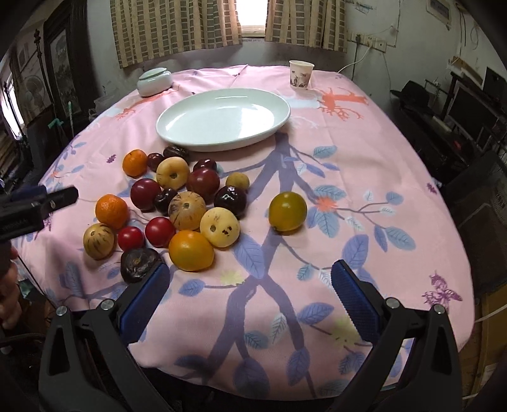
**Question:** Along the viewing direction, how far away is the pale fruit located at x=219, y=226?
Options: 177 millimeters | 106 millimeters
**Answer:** 177 millimeters

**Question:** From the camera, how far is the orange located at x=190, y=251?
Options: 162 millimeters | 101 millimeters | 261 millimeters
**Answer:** 162 millimeters

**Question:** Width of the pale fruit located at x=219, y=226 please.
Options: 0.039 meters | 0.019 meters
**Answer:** 0.039 meters

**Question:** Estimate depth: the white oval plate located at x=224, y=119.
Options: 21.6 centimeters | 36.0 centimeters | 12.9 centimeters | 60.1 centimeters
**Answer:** 36.0 centimeters

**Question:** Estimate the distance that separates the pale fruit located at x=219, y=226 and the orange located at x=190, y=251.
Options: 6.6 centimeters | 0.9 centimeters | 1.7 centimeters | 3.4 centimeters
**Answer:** 3.4 centimeters

